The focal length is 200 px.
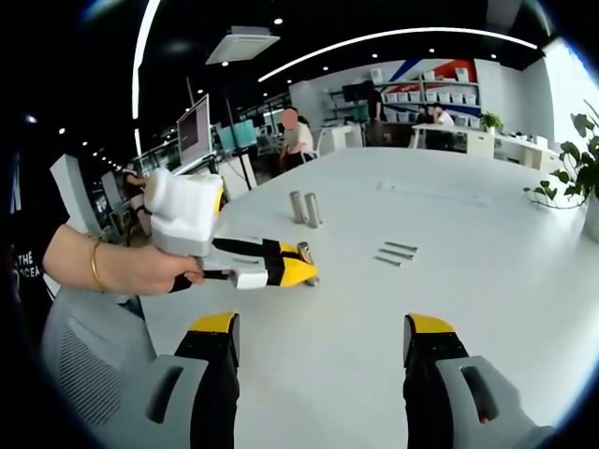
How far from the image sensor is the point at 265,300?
242mm

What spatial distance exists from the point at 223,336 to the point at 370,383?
13.7 cm

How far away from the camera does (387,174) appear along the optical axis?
57.4 cm

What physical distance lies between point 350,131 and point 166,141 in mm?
4722

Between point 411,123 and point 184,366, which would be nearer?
point 184,366

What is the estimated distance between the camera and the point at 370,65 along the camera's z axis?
3926 mm

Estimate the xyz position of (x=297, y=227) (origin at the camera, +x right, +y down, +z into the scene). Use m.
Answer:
(-0.029, -0.002, 0.393)

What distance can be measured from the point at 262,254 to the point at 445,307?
218 mm

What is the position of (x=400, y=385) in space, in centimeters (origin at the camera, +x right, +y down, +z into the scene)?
(7.7, 13.7, 11.9)

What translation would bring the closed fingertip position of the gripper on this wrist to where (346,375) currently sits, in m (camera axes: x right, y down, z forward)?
(0.027, 0.071, 0.016)

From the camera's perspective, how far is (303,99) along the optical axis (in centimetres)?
526.5

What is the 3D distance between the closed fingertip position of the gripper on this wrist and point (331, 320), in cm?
8.6

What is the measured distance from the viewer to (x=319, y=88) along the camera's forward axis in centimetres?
488.2

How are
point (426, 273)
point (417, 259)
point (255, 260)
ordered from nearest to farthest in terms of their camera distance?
point (255, 260)
point (426, 273)
point (417, 259)

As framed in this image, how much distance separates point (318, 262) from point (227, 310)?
148 mm

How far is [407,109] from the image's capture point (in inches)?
158.03

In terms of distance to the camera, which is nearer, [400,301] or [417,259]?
[400,301]

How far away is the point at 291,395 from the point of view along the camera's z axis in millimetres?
131

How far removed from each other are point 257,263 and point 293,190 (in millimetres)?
436

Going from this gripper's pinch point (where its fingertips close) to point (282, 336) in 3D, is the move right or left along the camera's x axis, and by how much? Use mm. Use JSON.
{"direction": "left", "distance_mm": 36}

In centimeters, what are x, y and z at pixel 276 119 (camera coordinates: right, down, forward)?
(-105.2, -326.5, 522.0)

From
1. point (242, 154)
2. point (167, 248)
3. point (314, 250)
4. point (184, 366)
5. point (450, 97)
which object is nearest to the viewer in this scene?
point (184, 366)

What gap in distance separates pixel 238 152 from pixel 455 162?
1.805m

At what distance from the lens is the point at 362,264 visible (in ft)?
0.877

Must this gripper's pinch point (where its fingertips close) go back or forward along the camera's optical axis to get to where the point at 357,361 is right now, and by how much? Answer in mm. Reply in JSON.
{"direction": "forward", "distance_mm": 27}

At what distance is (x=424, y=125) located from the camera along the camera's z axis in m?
2.555
